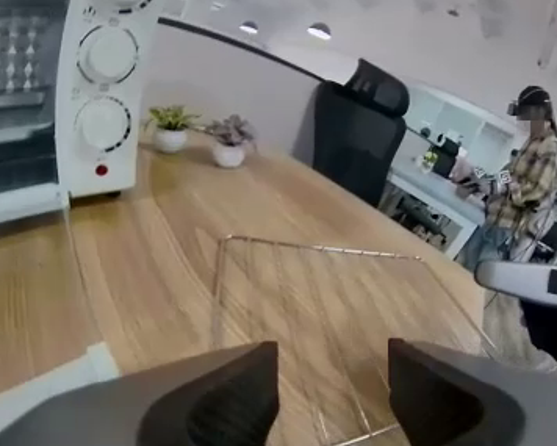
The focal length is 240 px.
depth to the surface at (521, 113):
83.8 centimetres.
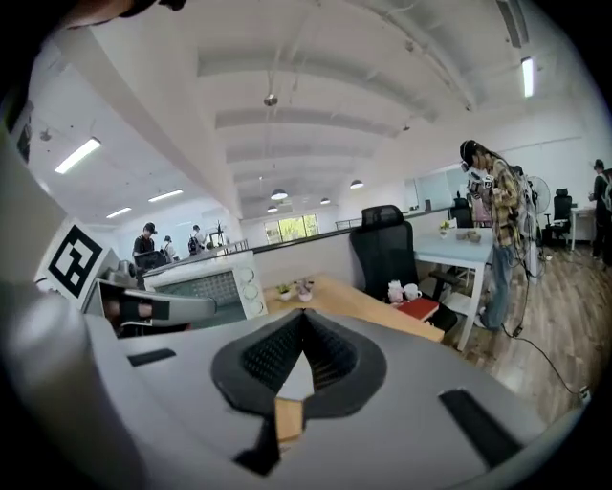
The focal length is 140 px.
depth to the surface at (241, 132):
278.6 centimetres.
